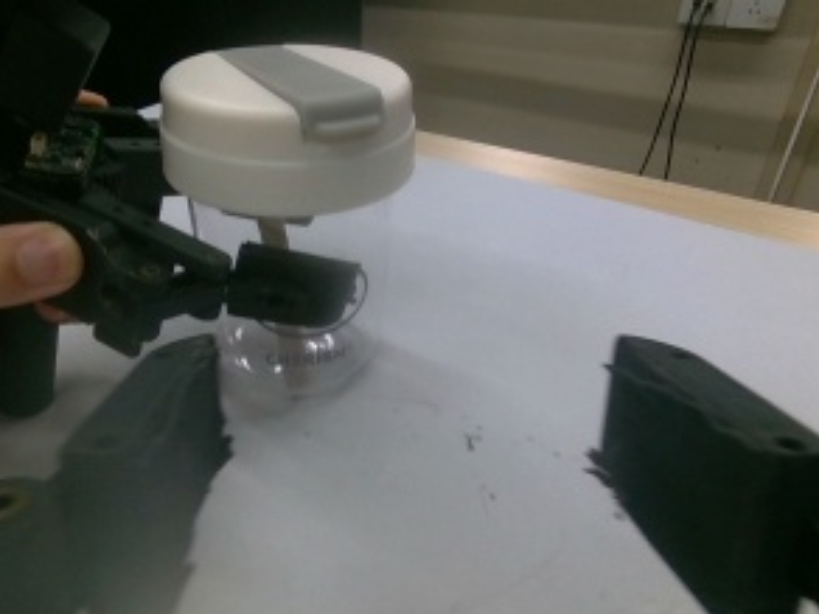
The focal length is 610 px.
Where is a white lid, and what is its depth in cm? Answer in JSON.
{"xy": [287, 133], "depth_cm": 16.0}
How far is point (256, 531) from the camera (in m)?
0.19
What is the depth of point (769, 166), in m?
1.25
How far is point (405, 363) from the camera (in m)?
0.26
